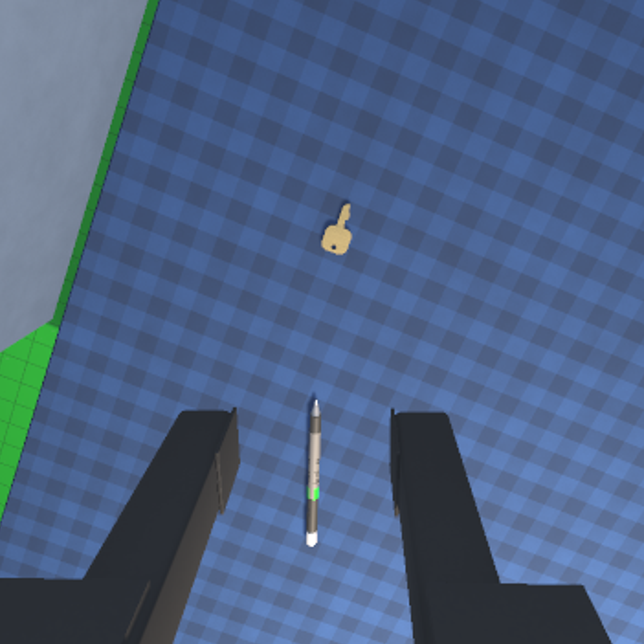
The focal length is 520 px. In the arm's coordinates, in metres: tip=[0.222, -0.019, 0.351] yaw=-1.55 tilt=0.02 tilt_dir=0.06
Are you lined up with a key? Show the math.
Key: at (338, 233)
Spot straight below the gripper: (341, 227)
Error right in the image ≈ -0.002 m
Error up in the image ≈ -0.005 m
Image right, in the arm's axes = (cos(yaw), sin(yaw)) = (cos(-1.55), sin(-1.55)) = (0.021, -1.000)
Image up, in the arm's axes = (-sin(yaw), cos(yaw)) = (1.000, 0.021)
Move = error right × image right + error up × image up = -0.002 × (0.021, -1.000) + (-0.005) × (1.000, 0.021) = (-0.005, 0.002) m
Target = tip + move = (0.222, -0.019) + (-0.005, 0.002) = (0.217, -0.017) m
Distance to move = √((-0.005)² + 0.002²) = 0.005 m
Lined up (within 0.02 m)? 0.005 < 0.02, so yes
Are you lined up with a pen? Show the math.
Pen: at (312, 476)
Spot straight below the gripper: (341, 227)
Error right in the image ≈ -0.025 m
Error up in the image ≈ -0.214 m
Image right, in the arm's axes = (cos(yaw), sin(yaw)) = (cos(-1.55), sin(-1.55)) = (0.021, -1.000)
Image up, in the arm's axes = (-sin(yaw), cos(yaw)) = (1.000, 0.021)
Move = error right × image right + error up × image up = -0.025 × (0.021, -1.000) + (-0.214) × (1.000, 0.021) = (-0.215, 0.021) m
Target = tip + move = (0.222, -0.019) + (-0.215, 0.021) = (0.007, 0.002) m
Distance to move = √((-0.215)² + 0.021²) = 0.216 m
Lined up (within 0.02 m)? 0.216 ≥ 0.02, so no
